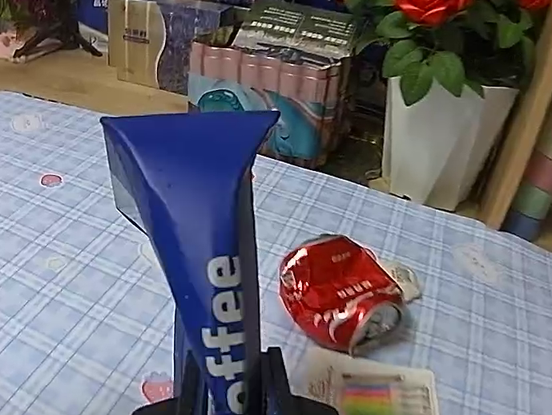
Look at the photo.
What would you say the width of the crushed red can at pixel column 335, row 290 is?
10.0 cm.
